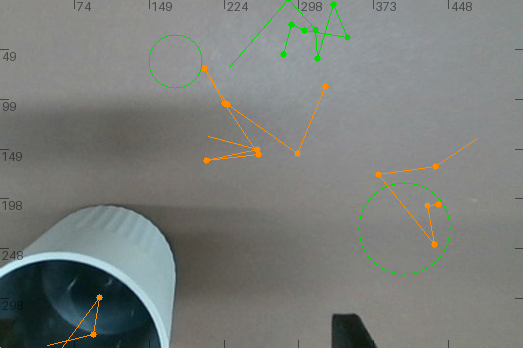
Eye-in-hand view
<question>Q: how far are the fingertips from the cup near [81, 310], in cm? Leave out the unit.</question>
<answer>12.8</answer>
